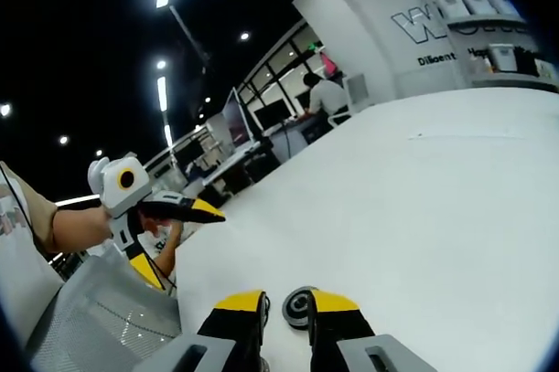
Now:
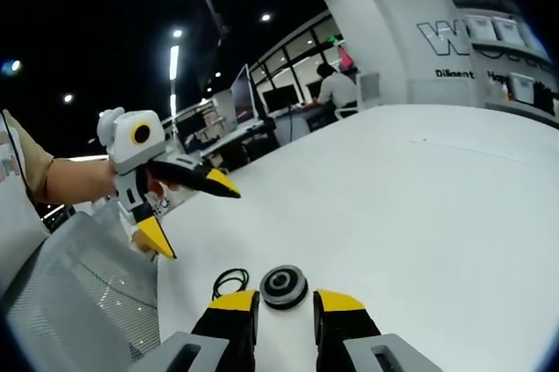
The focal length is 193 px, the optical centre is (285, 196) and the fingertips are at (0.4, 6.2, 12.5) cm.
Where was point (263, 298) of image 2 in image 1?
[286, 321]
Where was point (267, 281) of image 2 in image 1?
[288, 303]
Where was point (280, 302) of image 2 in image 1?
[302, 324]
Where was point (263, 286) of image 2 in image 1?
[285, 308]
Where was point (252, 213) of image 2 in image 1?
[258, 234]
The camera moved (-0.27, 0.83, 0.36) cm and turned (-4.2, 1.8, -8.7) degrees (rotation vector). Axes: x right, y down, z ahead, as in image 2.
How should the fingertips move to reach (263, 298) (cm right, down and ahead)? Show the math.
In image 1: (286, 321)
Lens distortion: too large to triangulate
Estimated depth ≈ 15.3 cm
Right of the camera ≈ -1.9 cm
Down from the camera ≈ 9.0 cm
From the fingertips = (right, down, depth) - fingertips = (-1.9, 9.0, 15.3) - (0.4, 6.2, 12.5) = (-2.3, 2.8, 2.8) cm
Between the fingers? no
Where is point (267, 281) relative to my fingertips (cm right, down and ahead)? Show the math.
In image 1: (288, 303)
Lens distortion: too large to triangulate
Estimated depth ≈ 16.5 cm
Right of the camera ≈ -1.7 cm
Down from the camera ≈ 7.8 cm
From the fingertips = (right, down, depth) - fingertips = (-1.7, 7.8, 16.5) - (0.4, 6.2, 12.5) = (-2.1, 1.6, 4.0) cm
Between the fingers? no
